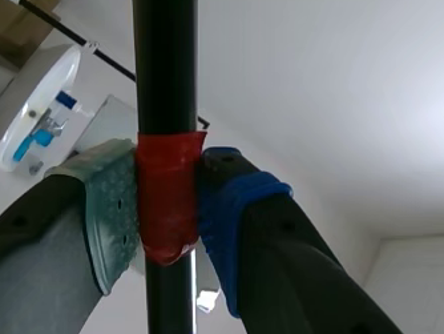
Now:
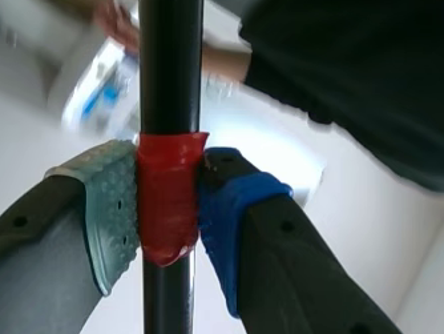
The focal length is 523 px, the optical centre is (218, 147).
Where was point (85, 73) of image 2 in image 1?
[17, 118]
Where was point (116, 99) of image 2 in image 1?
[50, 143]
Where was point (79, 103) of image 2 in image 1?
[10, 148]
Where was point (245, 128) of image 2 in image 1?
hidden
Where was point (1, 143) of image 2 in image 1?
out of view
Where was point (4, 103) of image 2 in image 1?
out of view
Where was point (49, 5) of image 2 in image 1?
out of view
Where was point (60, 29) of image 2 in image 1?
out of view
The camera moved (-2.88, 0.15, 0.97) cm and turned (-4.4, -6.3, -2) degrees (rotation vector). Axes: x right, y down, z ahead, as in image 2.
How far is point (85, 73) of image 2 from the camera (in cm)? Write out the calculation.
In image 1: (17, 118)
Lens distortion: small
Without the rotation = (17, 118) rotated by (4.4, 6.3, 2) degrees = (81, 73)
Parallax in x = 81 - 85 = -4 px, too small to triangulate
Estimated depth ≈ 196.1 cm
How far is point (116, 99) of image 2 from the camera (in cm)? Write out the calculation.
In image 1: (50, 143)
Lens distortion: small
Without the rotation = (50, 143) rotated by (4.4, 6.3, 2) degrees = (112, 99)
Parallax in x = 112 - 116 = -4 px, too small to triangulate
Estimated depth ≈ 233.9 cm
